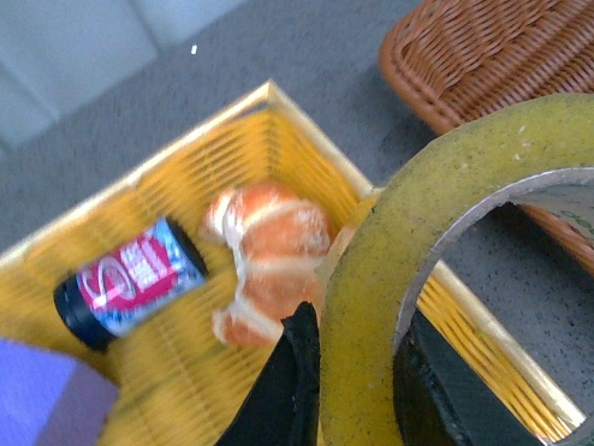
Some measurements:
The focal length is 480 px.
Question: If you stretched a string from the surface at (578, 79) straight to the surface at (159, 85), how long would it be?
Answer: It comes to 31.7 cm.

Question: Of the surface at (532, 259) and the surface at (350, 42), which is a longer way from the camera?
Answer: The surface at (350, 42).

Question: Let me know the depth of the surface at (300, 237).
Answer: Around 25.9 cm.

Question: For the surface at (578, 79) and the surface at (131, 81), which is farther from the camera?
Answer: It's the surface at (131, 81).

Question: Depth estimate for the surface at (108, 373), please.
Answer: Estimated at 29.6 cm.

